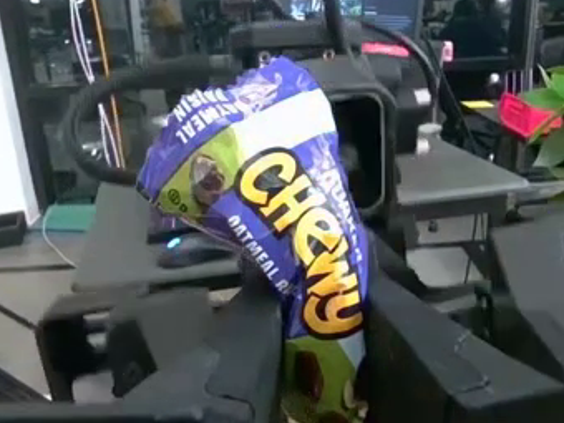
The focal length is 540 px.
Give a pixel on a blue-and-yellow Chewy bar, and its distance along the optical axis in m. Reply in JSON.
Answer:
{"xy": [281, 236], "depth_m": 0.091}

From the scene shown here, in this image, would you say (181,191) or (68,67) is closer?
(181,191)

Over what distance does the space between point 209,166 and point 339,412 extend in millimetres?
50

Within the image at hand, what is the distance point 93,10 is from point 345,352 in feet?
12.306

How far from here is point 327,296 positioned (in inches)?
3.61

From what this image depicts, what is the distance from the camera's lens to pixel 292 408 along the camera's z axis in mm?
101

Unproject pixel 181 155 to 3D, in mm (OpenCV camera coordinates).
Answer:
(-18, -10, 93)

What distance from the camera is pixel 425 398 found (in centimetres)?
6.6

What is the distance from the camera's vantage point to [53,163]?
3.702 metres

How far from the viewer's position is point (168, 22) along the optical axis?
133.60 inches

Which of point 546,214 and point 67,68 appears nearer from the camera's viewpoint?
point 546,214

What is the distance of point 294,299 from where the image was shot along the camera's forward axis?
0.301ft

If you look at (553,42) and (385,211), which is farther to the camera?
(553,42)

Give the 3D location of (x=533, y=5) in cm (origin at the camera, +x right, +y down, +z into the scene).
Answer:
(143.5, -117.7, 304.5)

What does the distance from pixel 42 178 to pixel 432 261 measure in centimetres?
265.7

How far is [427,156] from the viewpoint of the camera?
1.118 metres

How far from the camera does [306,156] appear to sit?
0.092 metres

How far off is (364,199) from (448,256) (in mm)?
2783
